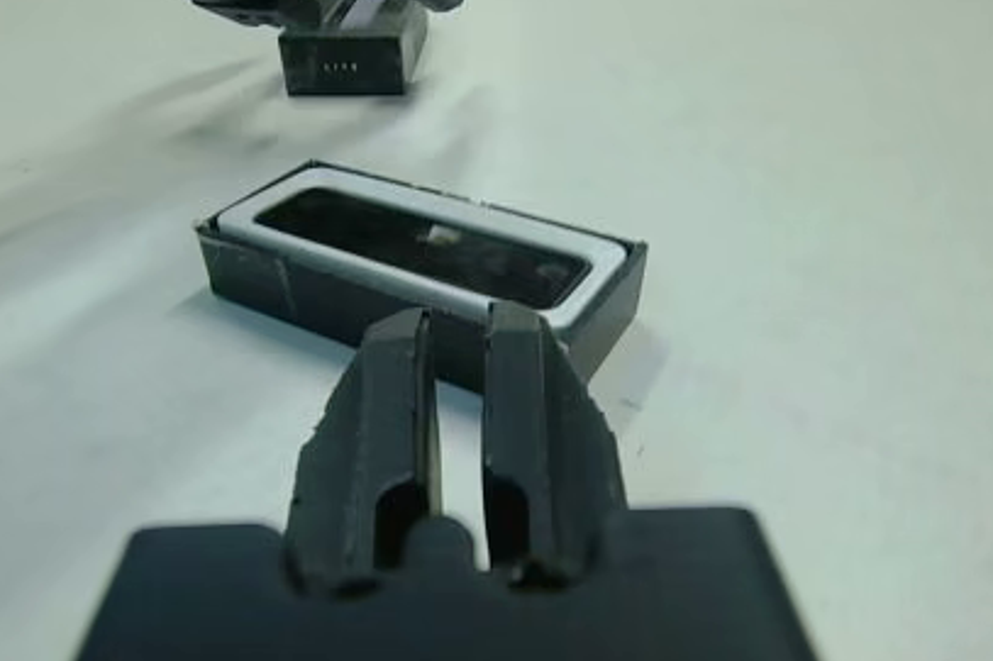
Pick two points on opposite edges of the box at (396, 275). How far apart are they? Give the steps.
Real span ≈ 11.1 cm
Edges: (198, 225), (624, 333)
Span in pixels = √((624 - 198)² + (333 - 225)²) = 439 px
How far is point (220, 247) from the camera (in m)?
0.186
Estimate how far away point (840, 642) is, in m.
0.118
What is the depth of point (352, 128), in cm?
29.7
